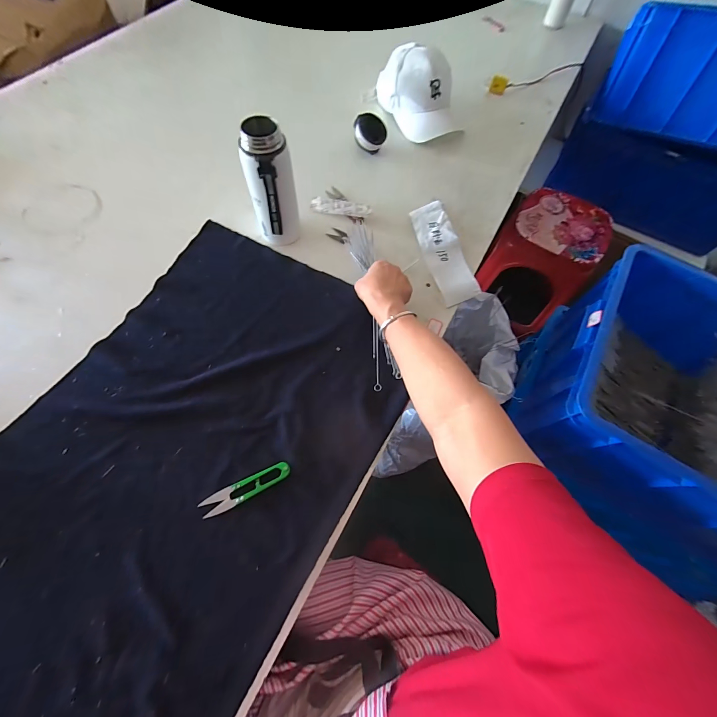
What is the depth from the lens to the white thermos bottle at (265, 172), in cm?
54.9
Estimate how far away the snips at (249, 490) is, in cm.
43.9
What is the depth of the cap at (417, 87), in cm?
81.7
